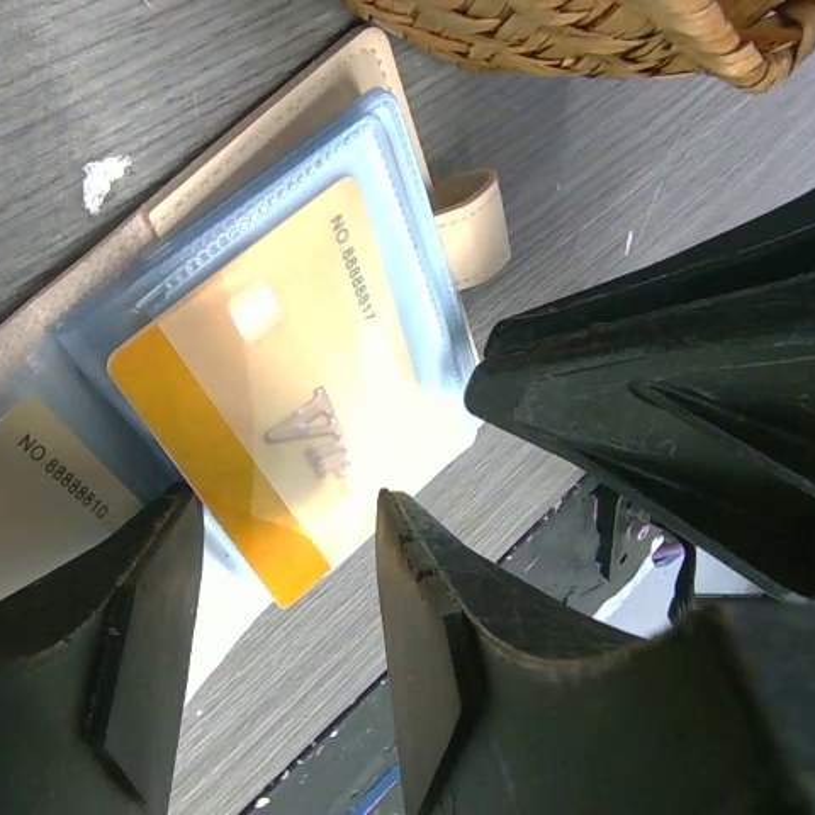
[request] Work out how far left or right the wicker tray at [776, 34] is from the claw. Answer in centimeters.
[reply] Right 7.6 cm
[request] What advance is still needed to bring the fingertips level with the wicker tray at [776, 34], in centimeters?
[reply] Roughly 3.2 cm
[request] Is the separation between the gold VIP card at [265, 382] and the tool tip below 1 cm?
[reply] No
